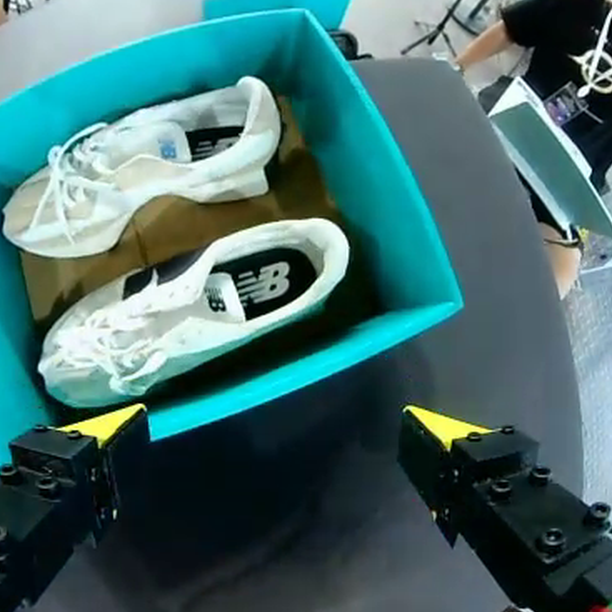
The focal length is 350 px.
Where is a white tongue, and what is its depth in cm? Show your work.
Position in the image: (220, 304)
Endpoints: (220, 274), (220, 321)
Span in pixels = 321 − 274 = 47 px
Real span ≈ 3.4 cm
Depth = focal length × real span / span in pixels = 350 × 3.4 / 47 = 25.3 cm
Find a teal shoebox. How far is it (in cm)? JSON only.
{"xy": [282, 49], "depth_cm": 30.0}
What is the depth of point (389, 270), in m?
0.311
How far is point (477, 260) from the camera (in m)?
0.393
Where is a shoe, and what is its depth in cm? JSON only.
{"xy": [202, 149], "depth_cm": 31.5}
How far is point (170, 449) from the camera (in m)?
0.319
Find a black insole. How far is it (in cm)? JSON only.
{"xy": [272, 275], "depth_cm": 30.0}
